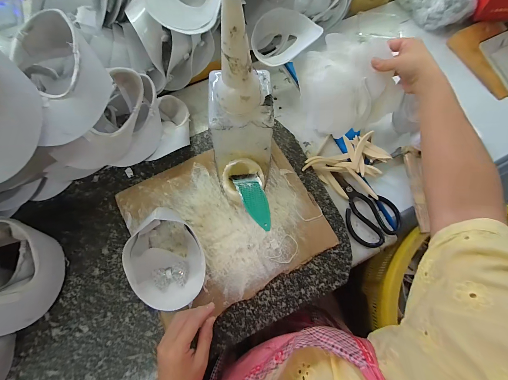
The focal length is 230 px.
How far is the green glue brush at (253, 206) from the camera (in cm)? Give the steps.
Edges: (241, 174), (269, 230)
Actual span across the view: about 9.9 cm
Apparent span = sqrt((269 - 241)^2 + (230 - 174)^2) = 63 px
Distance from the camera = focal length * actual span / apparent span = 230 * 9.9 / 63 = 36.1 cm
